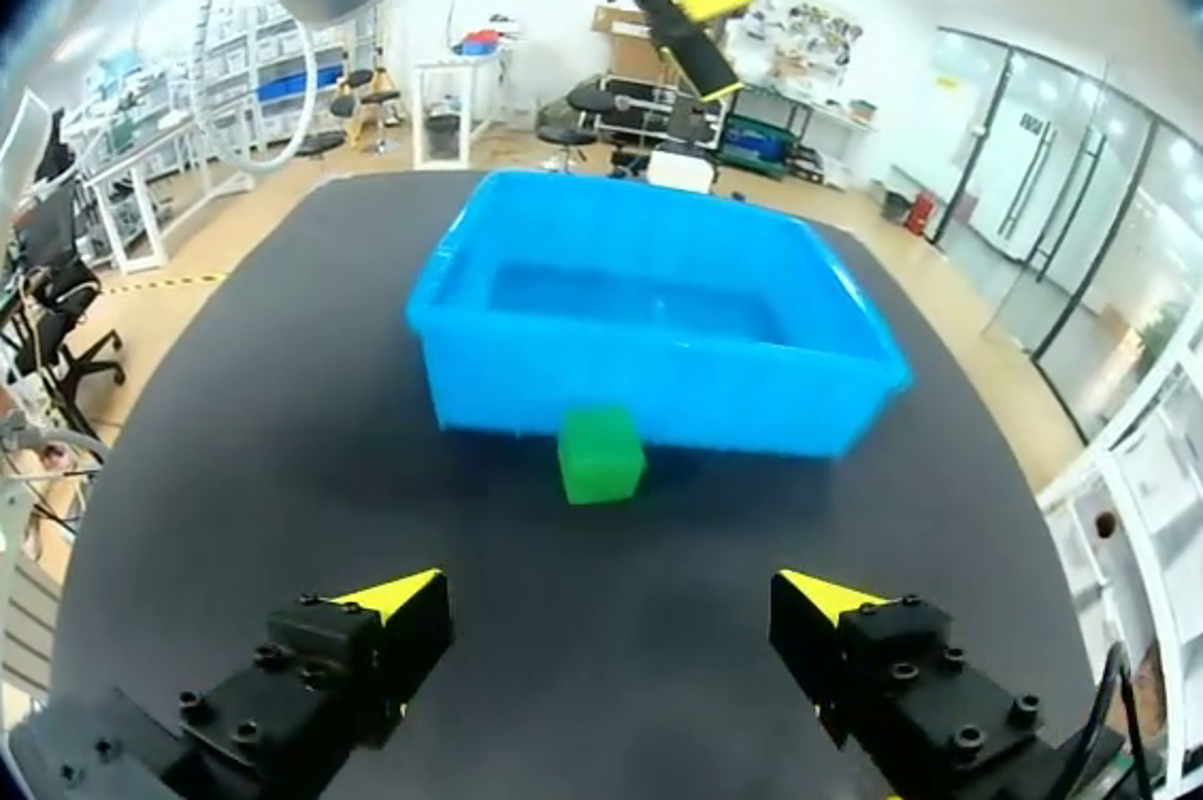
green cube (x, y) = (597, 456)
